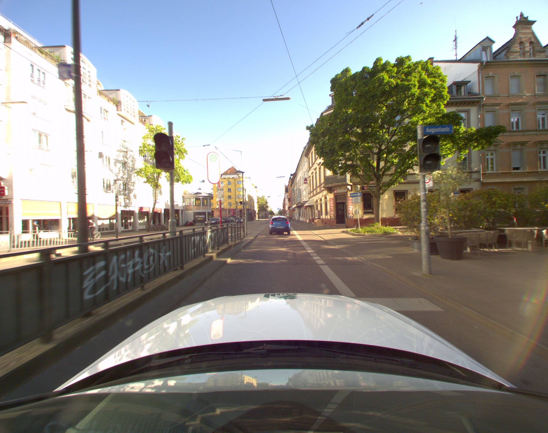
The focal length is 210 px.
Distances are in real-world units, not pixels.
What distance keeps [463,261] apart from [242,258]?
22.3 feet

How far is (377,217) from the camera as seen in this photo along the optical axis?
1586cm

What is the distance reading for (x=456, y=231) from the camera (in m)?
6.92

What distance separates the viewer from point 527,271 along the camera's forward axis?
4628 mm

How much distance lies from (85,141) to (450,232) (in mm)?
8842

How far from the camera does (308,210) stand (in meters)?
38.1

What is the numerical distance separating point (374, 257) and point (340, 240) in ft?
17.2

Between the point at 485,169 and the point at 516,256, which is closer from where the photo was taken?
the point at 516,256

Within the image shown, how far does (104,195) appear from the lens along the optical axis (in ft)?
78.8

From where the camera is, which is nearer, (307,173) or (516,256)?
(516,256)

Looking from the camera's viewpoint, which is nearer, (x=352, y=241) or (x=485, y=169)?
(x=352, y=241)

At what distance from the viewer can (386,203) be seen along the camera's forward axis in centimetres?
1964

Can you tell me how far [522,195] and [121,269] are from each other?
13528 millimetres

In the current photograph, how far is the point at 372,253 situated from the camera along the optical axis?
7.79m

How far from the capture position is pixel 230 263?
6738 millimetres

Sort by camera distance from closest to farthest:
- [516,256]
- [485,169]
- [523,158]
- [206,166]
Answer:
[516,256] < [206,166] < [523,158] < [485,169]

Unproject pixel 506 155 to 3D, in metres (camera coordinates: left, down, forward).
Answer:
(-21.86, -5.60, 19.59)

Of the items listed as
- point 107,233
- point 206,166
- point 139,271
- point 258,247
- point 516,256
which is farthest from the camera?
point 107,233

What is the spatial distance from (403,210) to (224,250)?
6.94m

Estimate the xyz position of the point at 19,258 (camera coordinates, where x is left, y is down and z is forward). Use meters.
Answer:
(10.35, 1.72, 8.21)

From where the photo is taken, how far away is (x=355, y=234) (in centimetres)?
1419

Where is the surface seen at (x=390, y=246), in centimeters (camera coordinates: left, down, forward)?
(-508, 137, 923)

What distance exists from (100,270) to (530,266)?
8828 millimetres
